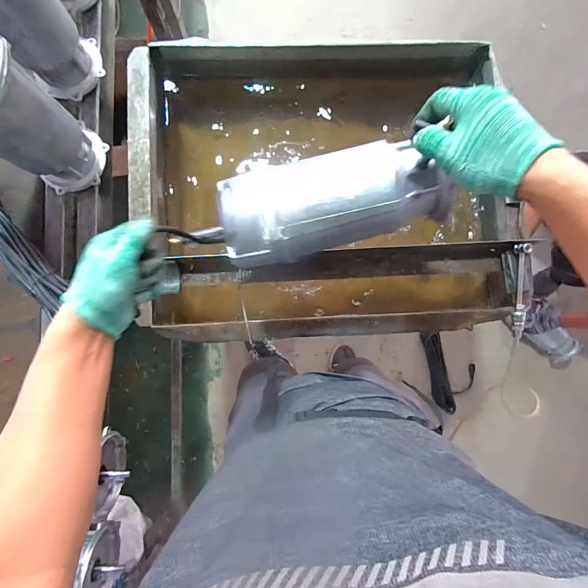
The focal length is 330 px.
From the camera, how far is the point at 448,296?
793mm

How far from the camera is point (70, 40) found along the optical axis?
22.13 inches

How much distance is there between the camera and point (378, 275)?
694mm

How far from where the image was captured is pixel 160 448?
1.419 m

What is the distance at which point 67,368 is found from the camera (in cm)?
32.7

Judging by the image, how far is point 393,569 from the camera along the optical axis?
0.205 metres

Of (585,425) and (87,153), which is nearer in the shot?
(87,153)

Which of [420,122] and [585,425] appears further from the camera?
[585,425]

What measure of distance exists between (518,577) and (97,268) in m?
0.406

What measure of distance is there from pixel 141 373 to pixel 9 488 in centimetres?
124.7

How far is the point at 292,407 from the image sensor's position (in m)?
0.453

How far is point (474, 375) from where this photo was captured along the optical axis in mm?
1468

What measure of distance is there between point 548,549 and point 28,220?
84.0 cm

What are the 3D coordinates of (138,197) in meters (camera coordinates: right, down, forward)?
(-0.297, -0.184, 0.630)

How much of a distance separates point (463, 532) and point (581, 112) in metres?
2.113

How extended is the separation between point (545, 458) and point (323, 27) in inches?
91.06

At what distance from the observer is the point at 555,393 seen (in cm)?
149.8

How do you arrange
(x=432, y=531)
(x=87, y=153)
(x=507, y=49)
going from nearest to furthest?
(x=432, y=531), (x=87, y=153), (x=507, y=49)

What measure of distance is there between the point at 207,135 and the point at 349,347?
0.985 metres

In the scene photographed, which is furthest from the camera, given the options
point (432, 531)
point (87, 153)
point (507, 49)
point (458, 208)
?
point (507, 49)

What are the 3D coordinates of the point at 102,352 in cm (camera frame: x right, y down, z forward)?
(-20.7, 6.3, 35.6)

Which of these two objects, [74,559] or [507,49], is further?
[507,49]

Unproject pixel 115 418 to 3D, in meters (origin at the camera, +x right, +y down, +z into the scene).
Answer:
(-0.745, 0.522, 1.377)
